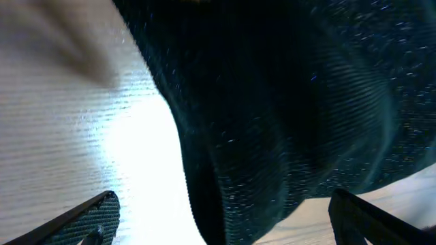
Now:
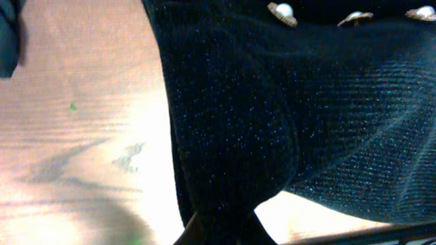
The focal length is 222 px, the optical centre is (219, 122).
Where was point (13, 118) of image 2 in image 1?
out of view
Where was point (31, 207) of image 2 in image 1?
out of view
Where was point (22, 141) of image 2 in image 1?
out of view
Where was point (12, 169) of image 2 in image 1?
out of view
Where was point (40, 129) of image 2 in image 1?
out of view
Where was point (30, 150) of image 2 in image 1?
out of view
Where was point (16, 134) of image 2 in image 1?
out of view
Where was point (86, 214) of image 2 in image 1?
out of view
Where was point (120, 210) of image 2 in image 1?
out of view
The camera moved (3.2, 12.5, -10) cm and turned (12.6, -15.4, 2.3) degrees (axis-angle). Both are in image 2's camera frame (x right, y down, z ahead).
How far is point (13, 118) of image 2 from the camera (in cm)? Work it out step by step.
Same point in image 1: out of view, so can't triangulate
Depth by eye ≈ 25.0 cm
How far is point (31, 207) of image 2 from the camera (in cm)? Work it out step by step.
Same point in image 1: out of view, so can't triangulate
Depth by eye ≈ 28.0 cm
